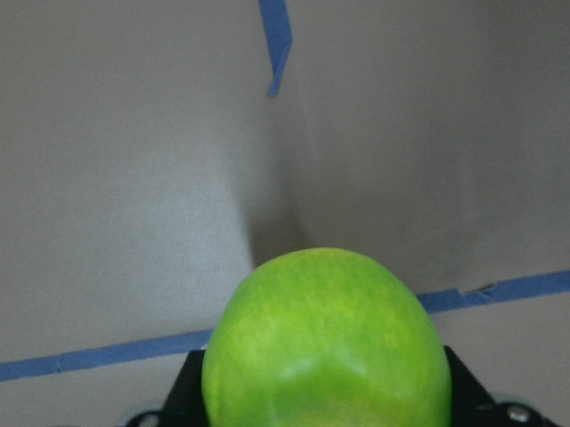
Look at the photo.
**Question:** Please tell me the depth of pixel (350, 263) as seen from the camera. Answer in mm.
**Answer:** About 123 millimeters

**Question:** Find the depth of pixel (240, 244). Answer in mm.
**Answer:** About 176 millimeters

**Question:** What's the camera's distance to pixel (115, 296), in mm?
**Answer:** About 187 millimeters

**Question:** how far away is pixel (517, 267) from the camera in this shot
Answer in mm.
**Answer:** About 170 millimeters

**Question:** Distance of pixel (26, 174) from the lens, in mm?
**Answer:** About 175 millimeters

